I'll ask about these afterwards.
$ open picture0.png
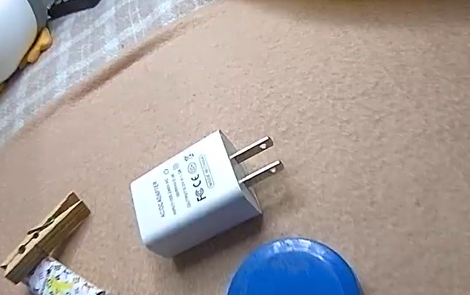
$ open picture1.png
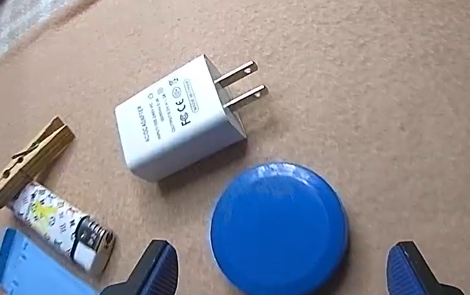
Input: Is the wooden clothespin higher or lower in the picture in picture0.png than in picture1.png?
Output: lower
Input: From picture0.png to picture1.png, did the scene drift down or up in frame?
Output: up
